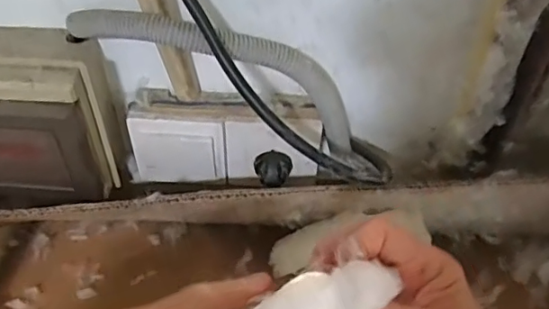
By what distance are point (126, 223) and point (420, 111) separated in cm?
34.7

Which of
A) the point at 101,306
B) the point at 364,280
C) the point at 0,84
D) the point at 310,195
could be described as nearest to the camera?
the point at 364,280

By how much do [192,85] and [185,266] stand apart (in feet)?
0.68

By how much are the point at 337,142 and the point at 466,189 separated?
11.6 centimetres

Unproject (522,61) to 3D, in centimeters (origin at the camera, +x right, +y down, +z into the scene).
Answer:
(19.3, -7.2, 44.3)

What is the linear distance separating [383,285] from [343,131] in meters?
0.23

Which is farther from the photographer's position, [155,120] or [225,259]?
[225,259]

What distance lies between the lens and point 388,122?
0.55 meters

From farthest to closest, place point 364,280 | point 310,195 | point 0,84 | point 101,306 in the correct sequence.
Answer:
point 101,306 → point 310,195 → point 0,84 → point 364,280

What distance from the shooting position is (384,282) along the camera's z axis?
10.84 inches

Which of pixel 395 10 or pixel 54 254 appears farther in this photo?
pixel 54 254

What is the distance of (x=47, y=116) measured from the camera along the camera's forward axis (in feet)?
1.38

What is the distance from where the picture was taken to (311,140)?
497 mm

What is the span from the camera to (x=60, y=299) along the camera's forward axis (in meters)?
0.55

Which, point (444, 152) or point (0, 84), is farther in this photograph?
point (444, 152)

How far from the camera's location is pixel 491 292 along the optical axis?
21.89 inches

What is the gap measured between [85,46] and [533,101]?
14.51 inches

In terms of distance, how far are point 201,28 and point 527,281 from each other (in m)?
0.42

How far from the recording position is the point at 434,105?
1.756 ft

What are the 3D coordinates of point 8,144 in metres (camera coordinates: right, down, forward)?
(-0.221, -0.008, 0.455)

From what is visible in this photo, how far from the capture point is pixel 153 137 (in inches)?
19.58

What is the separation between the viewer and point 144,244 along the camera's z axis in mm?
606

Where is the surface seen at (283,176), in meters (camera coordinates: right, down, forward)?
(0.008, 0.020, 0.508)
